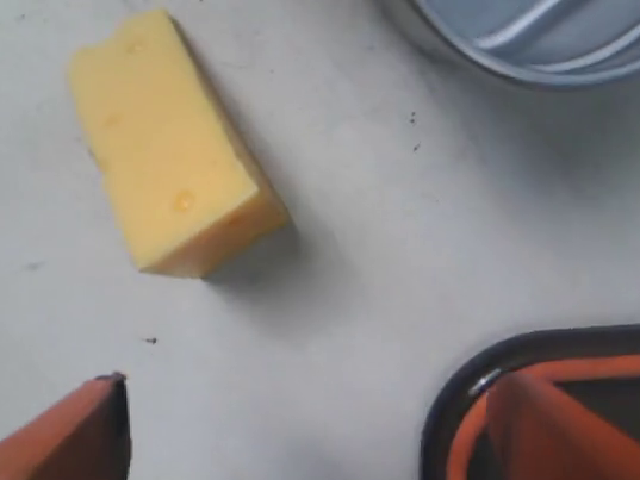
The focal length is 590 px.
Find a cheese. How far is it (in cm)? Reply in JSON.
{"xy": [193, 199], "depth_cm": 13.1}
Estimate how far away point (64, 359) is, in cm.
17.9
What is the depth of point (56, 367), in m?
0.180
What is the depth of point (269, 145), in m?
0.173
